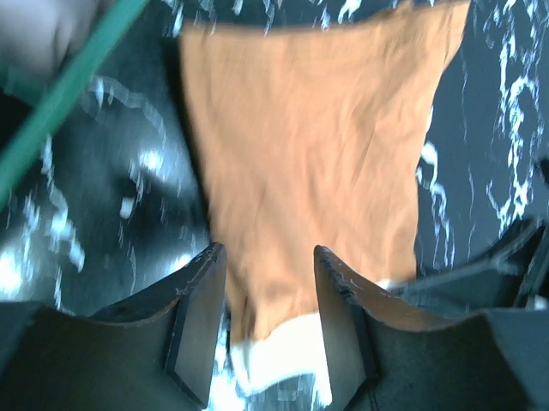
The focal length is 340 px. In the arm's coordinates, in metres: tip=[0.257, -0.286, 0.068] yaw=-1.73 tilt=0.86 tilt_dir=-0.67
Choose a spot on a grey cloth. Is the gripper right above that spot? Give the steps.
Grey cloth: at (43, 32)
Going straight down, the gripper lands at: (227, 229)
Offset right in the picture ≈ -0.082 m
Offset up in the picture ≈ 0.085 m
Picture right, in the arm's axes = (cos(yaw), sin(yaw)) = (cos(-1.73), sin(-1.73)) = (-0.159, -0.987)
Picture up, in the arm's axes = (-sin(yaw), cos(yaw)) = (0.987, -0.159)
Move = offset right × picture right + offset up × picture up = -0.082 × (-0.159, -0.987) + 0.085 × (0.987, -0.159) = (0.097, 0.067) m
Target = tip + move = (0.257, -0.286) + (0.097, 0.067) = (0.354, -0.219) m
Distance to move = √(0.097² + 0.067²) = 0.118 m
Lined up (within 0.02 m)? 0.118 ≥ 0.02, so no
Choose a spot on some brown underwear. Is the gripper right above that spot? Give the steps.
Brown underwear: at (310, 119)
Going straight down, the gripper lands at: (227, 229)
Offset right in the picture ≈ 0.053 m
Offset up in the picture ≈ 0.066 m
Picture right, in the arm's axes = (cos(yaw), sin(yaw)) = (cos(-1.73), sin(-1.73)) = (-0.159, -0.987)
Picture up, in the arm's axes = (-sin(yaw), cos(yaw)) = (0.987, -0.159)
Move = offset right × picture right + offset up × picture up = 0.053 × (-0.159, -0.987) + 0.066 × (0.987, -0.159) = (0.057, -0.063) m
Target = tip + move = (0.257, -0.286) + (0.057, -0.063) = (0.314, -0.349) m
Distance to move = √(0.057² + (-0.063)²) = 0.085 m
Lined up (within 0.02 m)? 0.085 ≥ 0.02, so no
